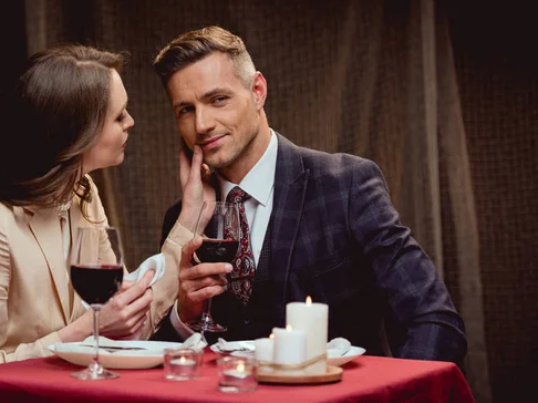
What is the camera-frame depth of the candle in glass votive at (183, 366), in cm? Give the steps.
Edges: (164, 363), (199, 363)
Real size across the view ≈ 4.9 cm
Apparent size = 199 - 164 = 35 px
Focal length ≈ 1700 px
Distance from the camera = focal length * real size / apparent size = 1700 * 4.9 / 35 = 238.0 cm
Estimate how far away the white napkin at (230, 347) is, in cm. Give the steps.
Edges: (211, 347), (351, 347)
Real size across the view ≈ 21.1 cm
Apparent size = 351 - 211 = 140 px
Distance from the camera = focal length * real size / apparent size = 1700 * 21.1 / 140 = 256.2 cm
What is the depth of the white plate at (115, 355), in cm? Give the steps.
Edges: (49, 349), (164, 356)
Real size across the view ≈ 16.7 cm
Apparent size = sqrt((164 - 49)^2 + (356 - 349)^2) = 115 px
Distance from the camera = focal length * real size / apparent size = 1700 * 16.7 / 115 = 246.9 cm
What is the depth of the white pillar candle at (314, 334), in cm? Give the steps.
Edges: (308, 296), (308, 374)
Real size across the view ≈ 10.8 cm
Apparent size = 374 - 296 = 78 px
Distance from the camera = focal length * real size / apparent size = 1700 * 10.8 / 78 = 235.4 cm
